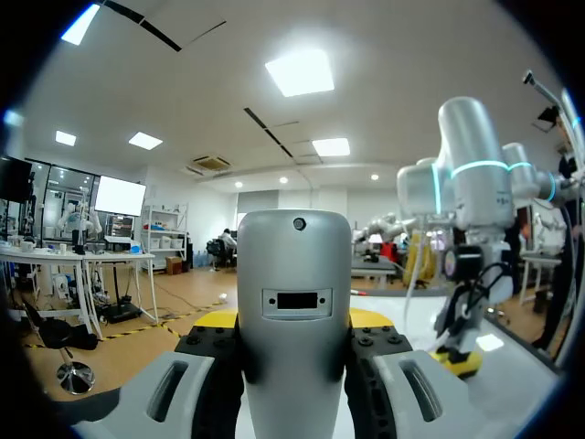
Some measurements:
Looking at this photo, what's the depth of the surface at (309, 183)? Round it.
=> Somewhere near 506 cm.
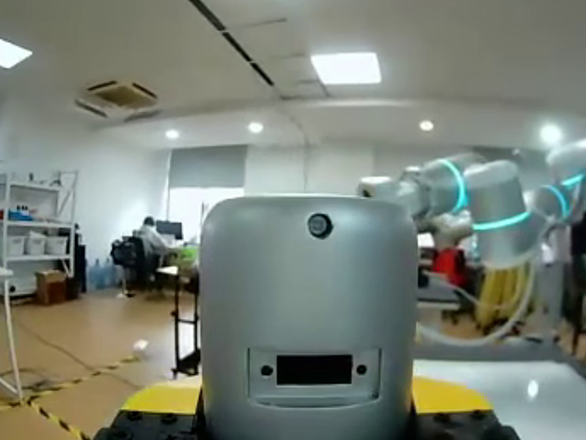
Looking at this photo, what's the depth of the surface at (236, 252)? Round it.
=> Somewhere near 7 cm.
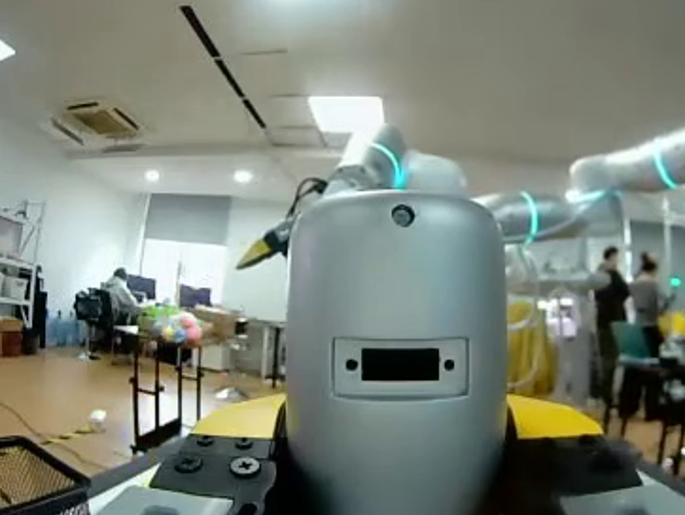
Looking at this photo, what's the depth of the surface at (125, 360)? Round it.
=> Somewhere near 440 cm.
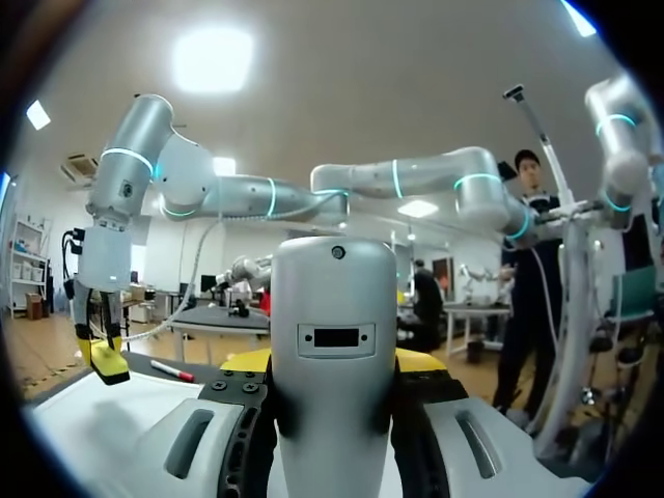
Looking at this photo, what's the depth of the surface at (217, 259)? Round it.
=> Somewhere near 408 cm.
